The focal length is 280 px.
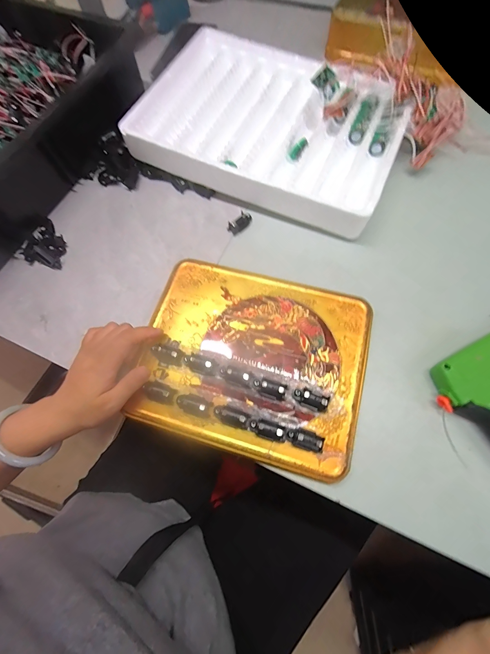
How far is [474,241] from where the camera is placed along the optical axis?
35.2cm

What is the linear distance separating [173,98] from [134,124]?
75mm

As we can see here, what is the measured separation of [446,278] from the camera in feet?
1.112

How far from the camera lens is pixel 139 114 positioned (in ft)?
1.256

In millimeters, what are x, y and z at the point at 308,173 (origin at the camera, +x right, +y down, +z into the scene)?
(81, -197, 362)

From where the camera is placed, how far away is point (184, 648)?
288mm

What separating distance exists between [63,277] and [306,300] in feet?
1.015

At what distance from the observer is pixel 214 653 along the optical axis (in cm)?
30.5

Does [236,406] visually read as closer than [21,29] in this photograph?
Yes

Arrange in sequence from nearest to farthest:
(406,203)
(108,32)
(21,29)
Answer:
(406,203)
(108,32)
(21,29)

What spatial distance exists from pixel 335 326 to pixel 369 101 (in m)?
0.332

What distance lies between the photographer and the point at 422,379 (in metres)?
0.292

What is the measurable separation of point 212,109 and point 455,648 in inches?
24.67

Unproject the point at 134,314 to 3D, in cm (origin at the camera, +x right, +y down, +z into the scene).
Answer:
(-13.4, -1.6, 34.2)

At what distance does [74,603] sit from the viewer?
0.690 feet

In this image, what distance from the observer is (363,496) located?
0.258 m

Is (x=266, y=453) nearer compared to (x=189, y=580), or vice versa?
(x=266, y=453)

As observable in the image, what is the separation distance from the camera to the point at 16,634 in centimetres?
18.0

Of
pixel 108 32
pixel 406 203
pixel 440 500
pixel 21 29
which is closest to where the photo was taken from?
pixel 440 500

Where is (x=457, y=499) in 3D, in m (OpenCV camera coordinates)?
(0.189, 0.153, 0.250)

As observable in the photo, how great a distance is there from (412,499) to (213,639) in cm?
27.1

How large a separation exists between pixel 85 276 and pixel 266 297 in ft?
0.776
